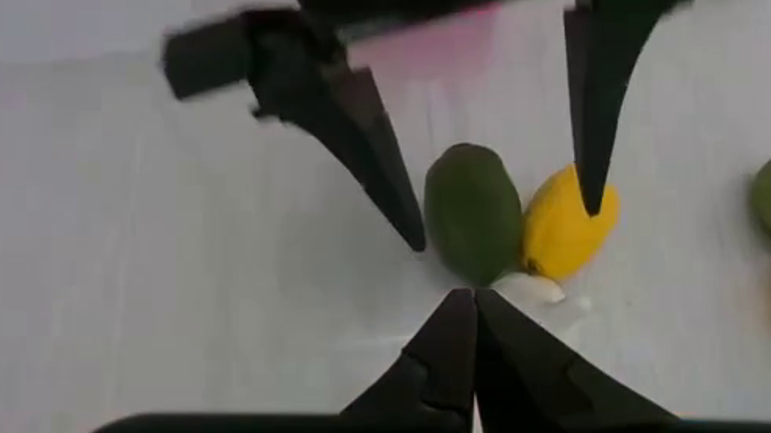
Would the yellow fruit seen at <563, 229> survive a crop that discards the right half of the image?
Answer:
No
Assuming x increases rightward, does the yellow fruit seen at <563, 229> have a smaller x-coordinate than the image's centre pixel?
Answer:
No
